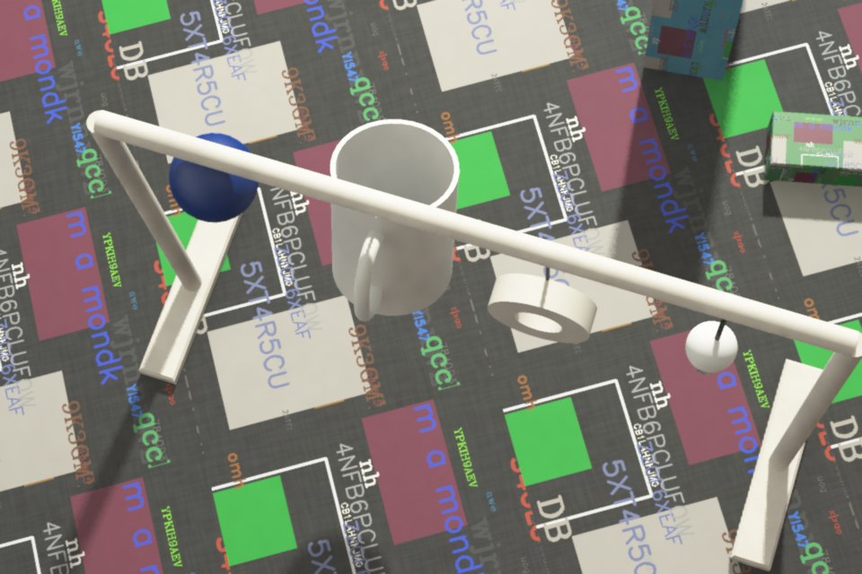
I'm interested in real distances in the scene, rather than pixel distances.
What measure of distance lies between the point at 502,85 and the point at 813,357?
1.097 ft

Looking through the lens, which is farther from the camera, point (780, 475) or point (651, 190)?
point (651, 190)

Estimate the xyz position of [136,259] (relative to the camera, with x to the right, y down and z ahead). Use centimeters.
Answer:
(-23.6, -2.2, 138.5)

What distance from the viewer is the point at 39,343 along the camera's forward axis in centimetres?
136.8

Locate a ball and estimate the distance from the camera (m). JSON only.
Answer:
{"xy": [211, 186], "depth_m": 1.063}

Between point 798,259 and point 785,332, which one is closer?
point 785,332

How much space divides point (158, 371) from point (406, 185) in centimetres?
30.3

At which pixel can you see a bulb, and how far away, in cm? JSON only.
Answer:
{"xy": [710, 349], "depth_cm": 106.7}

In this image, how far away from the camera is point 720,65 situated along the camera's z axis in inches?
54.42

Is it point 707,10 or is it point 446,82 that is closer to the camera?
point 707,10

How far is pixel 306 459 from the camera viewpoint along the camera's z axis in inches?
52.23

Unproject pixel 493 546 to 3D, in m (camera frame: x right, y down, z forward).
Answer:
(0.047, 0.196, 1.298)

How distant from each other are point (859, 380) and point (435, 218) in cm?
45.6

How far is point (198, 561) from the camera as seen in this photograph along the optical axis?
130.6 cm

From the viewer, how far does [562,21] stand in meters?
1.432

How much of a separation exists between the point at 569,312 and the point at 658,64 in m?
0.403

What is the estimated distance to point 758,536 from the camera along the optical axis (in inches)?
50.32

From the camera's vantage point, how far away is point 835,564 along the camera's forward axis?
128.1 cm

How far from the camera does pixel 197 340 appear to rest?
1.361 metres
